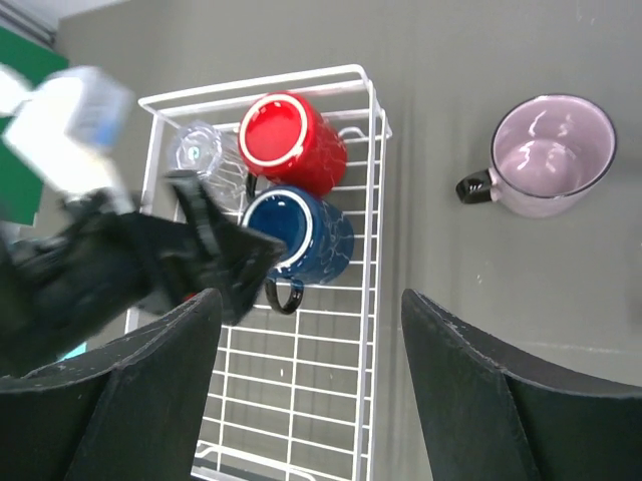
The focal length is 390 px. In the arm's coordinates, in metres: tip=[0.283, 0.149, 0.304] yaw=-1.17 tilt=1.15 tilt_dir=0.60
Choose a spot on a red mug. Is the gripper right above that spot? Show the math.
Red mug: at (288, 145)
Going straight down, the gripper lands at: (420, 323)
Gap right in the picture ≈ -0.090 m
Gap up in the picture ≈ 0.152 m
Picture right, in the arm's axes = (cos(yaw), sin(yaw)) = (cos(-1.17), sin(-1.17)) = (0.390, -0.921)
Picture up, in the arm's axes = (-sin(yaw), cos(yaw)) = (0.921, 0.390)
Move = gap right × picture right + gap up × picture up = -0.090 × (0.390, -0.921) + 0.152 × (0.921, 0.390) = (0.105, 0.142) m
New position = tip + move = (0.283, 0.149) + (0.105, 0.142) = (0.388, 0.291) m
Length of the move = √(0.105² + 0.142²) = 0.177 m
Lined up (within 0.02 m)? 0.177 ≥ 0.02, so no
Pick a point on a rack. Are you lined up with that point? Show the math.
Rack: at (288, 416)
Going straight down, the gripper lands at: (420, 323)
Gap right in the picture ≈ -0.154 m
Gap up in the picture ≈ -0.104 m
Picture right, in the arm's axes = (cos(yaw), sin(yaw)) = (cos(-1.17), sin(-1.17)) = (0.390, -0.921)
Picture up, in the arm's axes = (-sin(yaw), cos(yaw)) = (0.921, 0.390)
Move = gap right × picture right + gap up × picture up = -0.154 × (0.390, -0.921) + (-0.104) × (0.921, 0.390) = (-0.156, 0.101) m
New position = tip + move = (0.283, 0.149) + (-0.156, 0.101) = (0.127, 0.250) m
Length of the move = √((-0.156)² + 0.101²) = 0.186 m
Lined up (within 0.02 m)? 0.186 ≥ 0.02, so no
